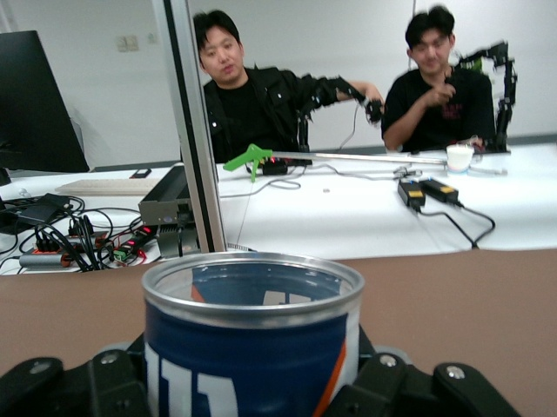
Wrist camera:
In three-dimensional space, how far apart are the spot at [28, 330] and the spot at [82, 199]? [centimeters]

about 59.6 cm

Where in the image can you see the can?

[253, 343]

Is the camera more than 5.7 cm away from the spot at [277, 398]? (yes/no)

yes

